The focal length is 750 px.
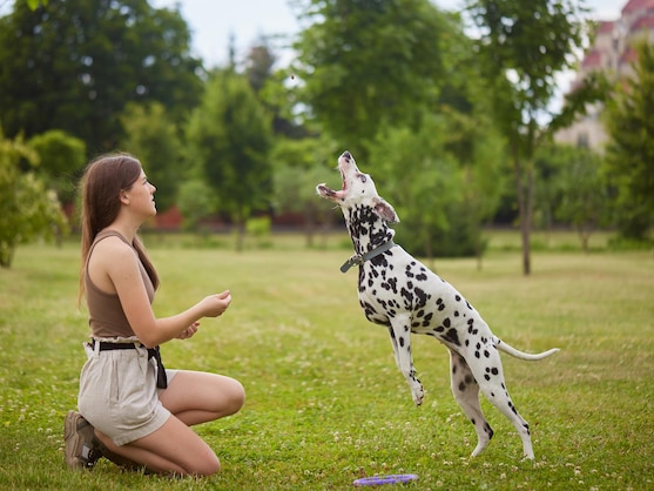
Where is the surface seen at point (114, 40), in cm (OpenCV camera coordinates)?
(-1623, -1564, 5730)

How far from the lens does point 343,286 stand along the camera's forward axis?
21.3 m

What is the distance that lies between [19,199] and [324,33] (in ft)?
34.2

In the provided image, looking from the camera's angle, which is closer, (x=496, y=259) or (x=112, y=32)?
(x=496, y=259)

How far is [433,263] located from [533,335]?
54.8ft

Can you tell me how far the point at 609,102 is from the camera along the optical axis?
21727mm

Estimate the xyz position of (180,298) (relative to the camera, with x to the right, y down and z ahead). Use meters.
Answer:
(-3.55, 1.29, 18.17)

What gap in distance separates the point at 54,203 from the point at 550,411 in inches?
753

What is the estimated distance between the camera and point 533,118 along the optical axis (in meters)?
22.1

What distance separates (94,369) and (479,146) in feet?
128

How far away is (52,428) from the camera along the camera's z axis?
660cm

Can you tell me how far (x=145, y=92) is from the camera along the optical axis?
5972 centimetres

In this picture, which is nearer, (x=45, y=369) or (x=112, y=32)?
(x=45, y=369)

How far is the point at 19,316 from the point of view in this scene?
45.8 feet

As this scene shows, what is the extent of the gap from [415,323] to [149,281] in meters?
1.92

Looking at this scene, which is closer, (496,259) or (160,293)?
(160,293)

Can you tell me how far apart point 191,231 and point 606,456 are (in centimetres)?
4748

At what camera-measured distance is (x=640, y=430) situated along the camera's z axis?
6.44 meters

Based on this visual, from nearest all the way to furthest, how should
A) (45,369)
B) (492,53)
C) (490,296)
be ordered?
(45,369)
(490,296)
(492,53)

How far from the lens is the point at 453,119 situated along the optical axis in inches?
1663

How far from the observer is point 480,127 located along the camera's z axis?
36346 mm

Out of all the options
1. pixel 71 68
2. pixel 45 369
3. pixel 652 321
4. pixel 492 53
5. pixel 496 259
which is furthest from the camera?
pixel 71 68

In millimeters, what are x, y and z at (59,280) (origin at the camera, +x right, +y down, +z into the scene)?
(-7641, 989, 21404)
